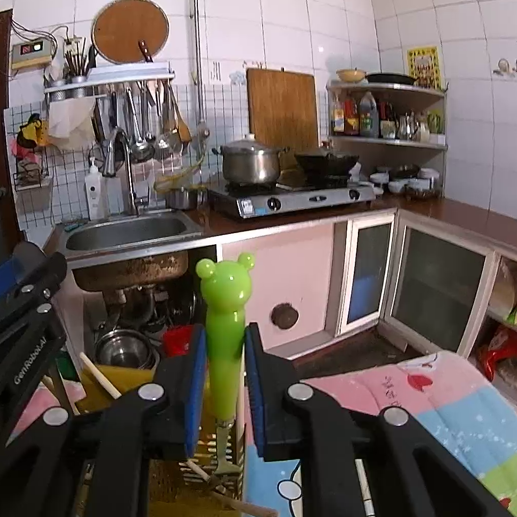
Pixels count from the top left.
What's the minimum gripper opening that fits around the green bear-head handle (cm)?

Roughly 1.7 cm.

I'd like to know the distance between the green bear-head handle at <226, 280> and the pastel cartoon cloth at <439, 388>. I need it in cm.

Roughly 40.5 cm.

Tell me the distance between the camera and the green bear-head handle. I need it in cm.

Roughly 10.5 cm.

